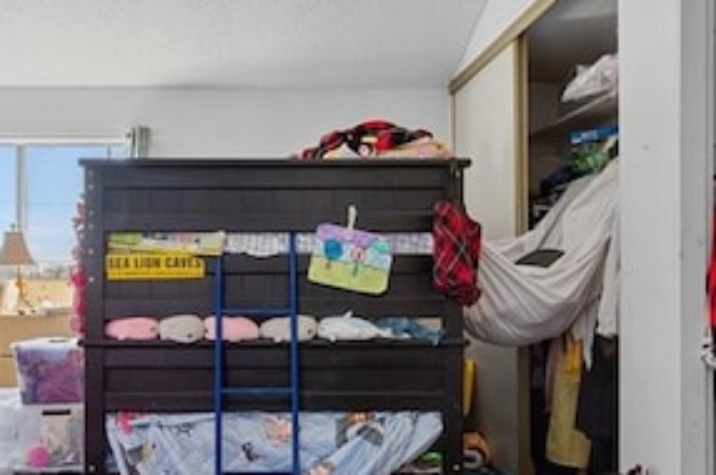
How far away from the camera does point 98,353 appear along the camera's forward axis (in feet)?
8.00

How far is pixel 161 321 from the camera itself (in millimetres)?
2497

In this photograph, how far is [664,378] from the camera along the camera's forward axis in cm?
246

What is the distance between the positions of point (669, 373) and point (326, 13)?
107 inches

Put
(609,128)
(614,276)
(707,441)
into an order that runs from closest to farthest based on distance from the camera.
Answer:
(707,441)
(614,276)
(609,128)

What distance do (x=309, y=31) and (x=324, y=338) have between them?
7.68ft

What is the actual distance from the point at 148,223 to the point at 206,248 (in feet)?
0.77

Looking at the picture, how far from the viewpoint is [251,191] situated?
2.58m

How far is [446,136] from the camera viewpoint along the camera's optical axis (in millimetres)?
5016

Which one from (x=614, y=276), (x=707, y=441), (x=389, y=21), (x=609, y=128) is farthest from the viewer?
(x=389, y=21)

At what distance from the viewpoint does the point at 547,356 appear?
3552 millimetres

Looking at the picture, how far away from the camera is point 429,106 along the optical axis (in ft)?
16.4

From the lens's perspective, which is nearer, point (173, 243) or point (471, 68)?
point (173, 243)

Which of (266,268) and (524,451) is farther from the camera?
(524,451)

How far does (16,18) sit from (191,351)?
257cm

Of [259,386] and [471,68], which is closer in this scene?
[259,386]

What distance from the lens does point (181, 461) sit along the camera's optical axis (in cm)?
243

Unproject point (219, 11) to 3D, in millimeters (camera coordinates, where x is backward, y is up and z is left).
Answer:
(-4021, 1301, 834)

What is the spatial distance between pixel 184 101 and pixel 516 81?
7.25 feet

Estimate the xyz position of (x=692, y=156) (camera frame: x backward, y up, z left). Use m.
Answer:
(-2.42, 0.24, -1.02)

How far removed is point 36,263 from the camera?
14.5 ft

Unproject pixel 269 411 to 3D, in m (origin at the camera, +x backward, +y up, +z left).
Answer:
(-2.53, -0.66, 0.35)

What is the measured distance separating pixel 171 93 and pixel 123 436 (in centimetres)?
290
